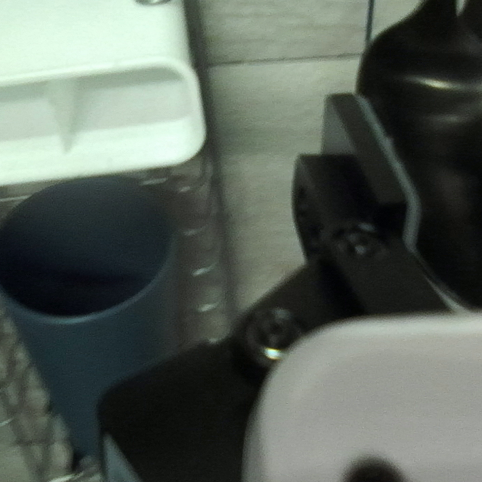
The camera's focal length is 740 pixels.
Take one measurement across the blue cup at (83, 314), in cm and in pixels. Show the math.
True span ~ 7.5 cm
Edge pixels: (24, 343), (174, 271)
Span in pixels = sqrt((174 - 24)**2 + (343 - 271)**2) = 166 px
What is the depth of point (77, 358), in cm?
33.6
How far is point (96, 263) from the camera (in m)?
0.392
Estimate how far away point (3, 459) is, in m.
0.550
